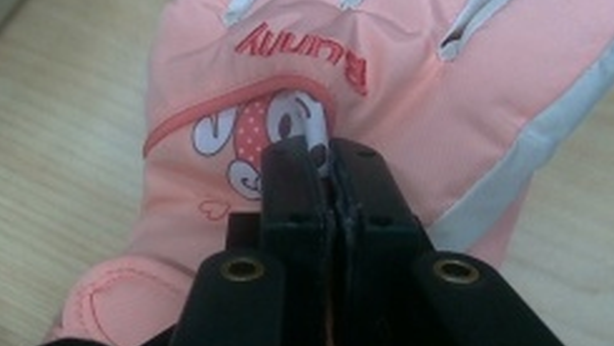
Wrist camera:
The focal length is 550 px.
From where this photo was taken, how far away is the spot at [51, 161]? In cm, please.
It's roughly 21.7 cm from the lens.
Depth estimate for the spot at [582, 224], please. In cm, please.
Its depth is about 22.5 cm.
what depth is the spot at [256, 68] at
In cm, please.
I'd say 14.3 cm.
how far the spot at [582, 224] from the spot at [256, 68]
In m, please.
Around 0.155 m.
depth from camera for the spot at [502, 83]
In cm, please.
I'd estimate 13.4 cm.
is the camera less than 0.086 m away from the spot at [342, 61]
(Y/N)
N
